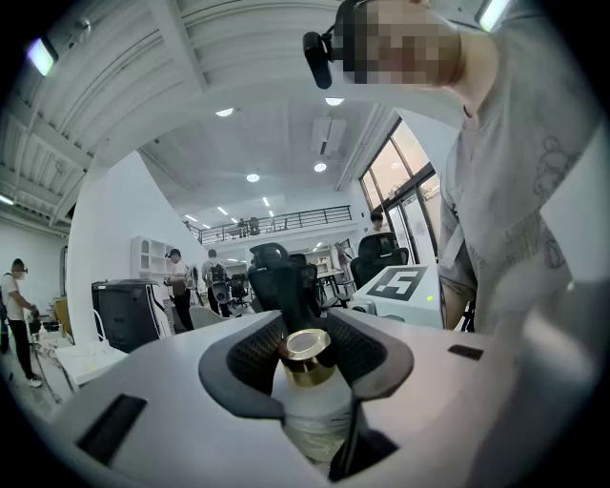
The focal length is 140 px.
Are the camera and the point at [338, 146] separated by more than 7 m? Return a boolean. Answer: False
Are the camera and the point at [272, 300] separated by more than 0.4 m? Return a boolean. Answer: True
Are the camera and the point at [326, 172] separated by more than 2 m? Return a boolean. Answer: True
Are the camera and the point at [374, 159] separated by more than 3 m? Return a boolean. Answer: True
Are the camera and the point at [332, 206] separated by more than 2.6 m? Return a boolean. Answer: True
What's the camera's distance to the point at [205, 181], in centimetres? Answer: 465.4 cm
